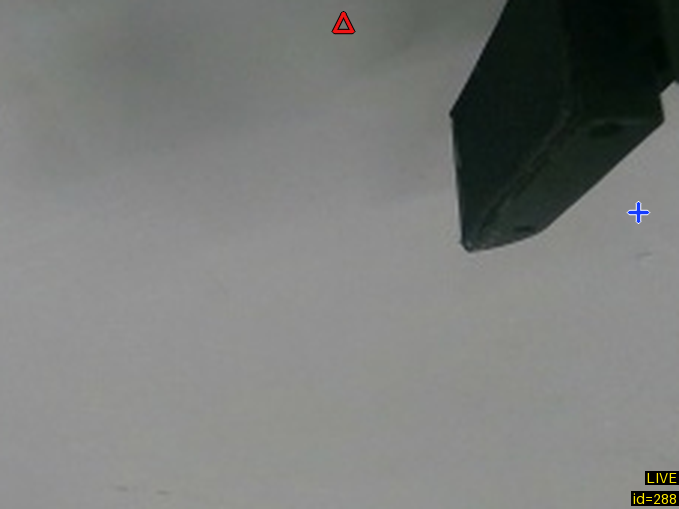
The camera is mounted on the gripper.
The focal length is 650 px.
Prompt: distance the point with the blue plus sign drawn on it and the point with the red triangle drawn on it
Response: ~8.6 cm.

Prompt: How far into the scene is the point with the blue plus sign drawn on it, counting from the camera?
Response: ~16.3 cm.

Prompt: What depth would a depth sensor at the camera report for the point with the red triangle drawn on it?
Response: ~13.9 cm.

